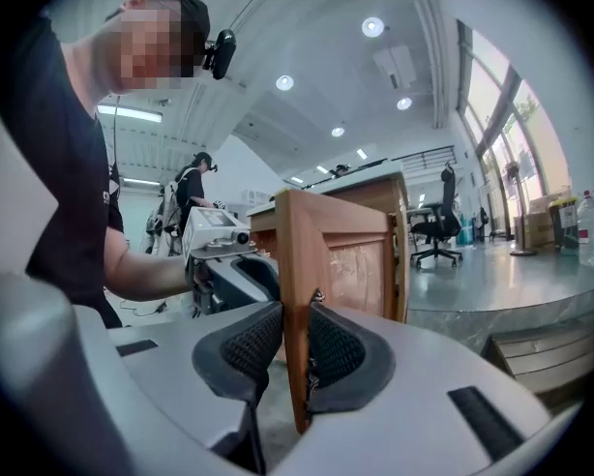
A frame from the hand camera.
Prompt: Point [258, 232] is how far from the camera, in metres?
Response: 0.64

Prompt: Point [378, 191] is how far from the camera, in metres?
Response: 0.29

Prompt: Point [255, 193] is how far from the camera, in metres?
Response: 4.25

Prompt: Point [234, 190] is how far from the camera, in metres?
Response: 3.62

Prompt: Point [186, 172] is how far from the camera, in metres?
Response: 1.12

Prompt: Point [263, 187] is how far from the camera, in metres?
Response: 4.51

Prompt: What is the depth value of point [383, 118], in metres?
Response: 4.62

